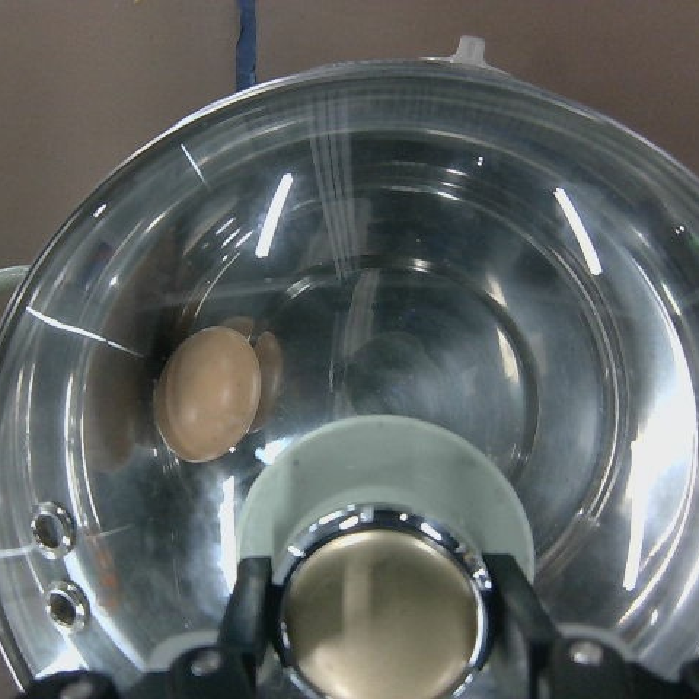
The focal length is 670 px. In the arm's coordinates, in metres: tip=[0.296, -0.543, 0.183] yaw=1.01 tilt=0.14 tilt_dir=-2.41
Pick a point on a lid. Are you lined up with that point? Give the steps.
Lid: pixel (462, 255)
Where the gripper would land: (376, 598)
Gap right in the picture ≈ 0.030 m
Gap up in the picture ≈ 0.090 m
Picture right, in the arm's axes = (cos(yaw), sin(yaw)) = (cos(1.01), sin(1.01)) = (0.532, 0.847)
Picture up, in the arm's axes = (-sin(yaw), cos(yaw)) = (-0.847, 0.532)
Move = gap right × picture right + gap up × picture up = 0.030 × (0.532, 0.847) + 0.090 × (-0.847, 0.532) = (-0.060, 0.073) m
Target = tip + move = (0.296, -0.543) + (-0.060, 0.073) = (0.236, -0.470) m
Length of the move = √((-0.060)² + 0.073²) = 0.094 m
Lined up (within 0.02 m)? 0.094 ≥ 0.02, so no
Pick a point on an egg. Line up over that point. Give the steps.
Egg: pixel (207, 396)
Where the gripper would land: (376, 598)
Gap right in the picture ≈ -0.073 m
Gap up in the picture ≈ 0.035 m
Picture right, in the arm's axes = (cos(yaw), sin(yaw)) = (cos(1.01), sin(1.01)) = (0.532, 0.847)
Picture up, in the arm's axes = (-sin(yaw), cos(yaw)) = (-0.847, 0.532)
Move = gap right × picture right + gap up × picture up = -0.073 × (0.532, 0.847) + 0.035 × (-0.847, 0.532) = (-0.068, -0.043) m
Target = tip + move = (0.296, -0.543) + (-0.068, -0.043) = (0.228, -0.586) m
Length of the move = √((-0.068)² + (-0.043)²) = 0.080 m
Lined up to begin with (within 0.02 m)? 0.080 ≥ 0.02, so no
